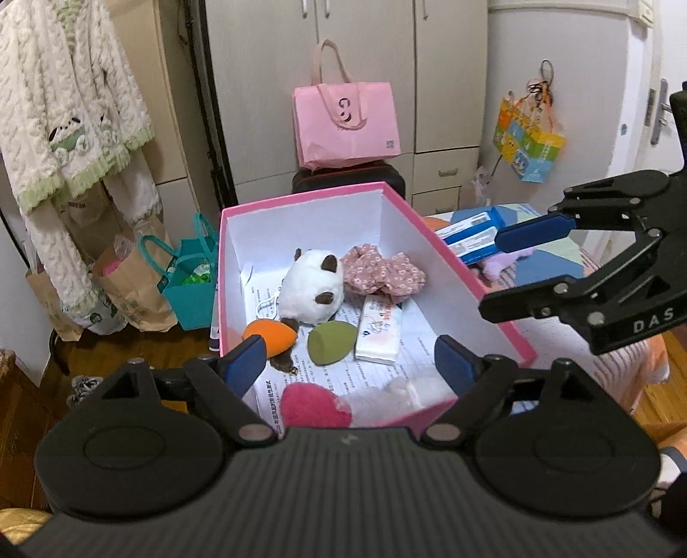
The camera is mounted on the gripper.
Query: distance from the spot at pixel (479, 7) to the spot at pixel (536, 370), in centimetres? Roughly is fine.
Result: 139
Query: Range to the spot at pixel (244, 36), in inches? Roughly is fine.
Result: 30
